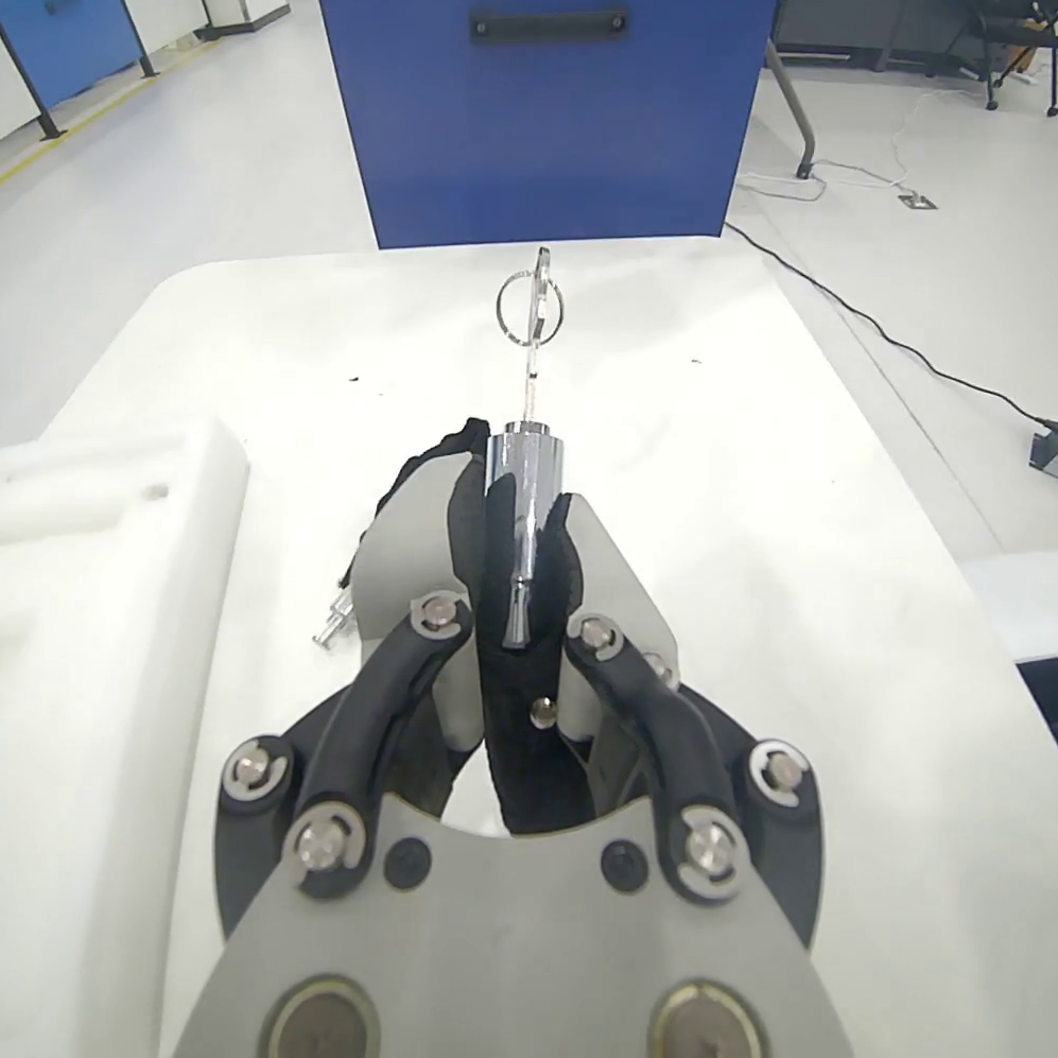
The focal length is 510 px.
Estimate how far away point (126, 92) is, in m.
3.351
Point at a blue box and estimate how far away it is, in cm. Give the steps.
Location: (553, 87)
Opposite edges: (342, 94), (756, 79)
Span in pixels = √((756 − 342)² + (94 − 79)²) = 414 px
Actual span ≈ 39.2 cm
Depth = focal length × actual span ÷ span in pixels = 510 × 39.2 ÷ 414 = 48.3 cm
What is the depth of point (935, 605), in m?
0.254
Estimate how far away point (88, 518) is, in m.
0.271
